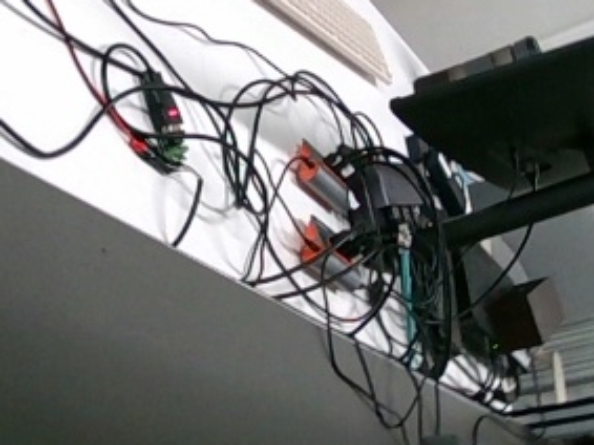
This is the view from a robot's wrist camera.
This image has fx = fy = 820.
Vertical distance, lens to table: 0.420 m.
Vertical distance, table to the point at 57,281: 0.000 m.
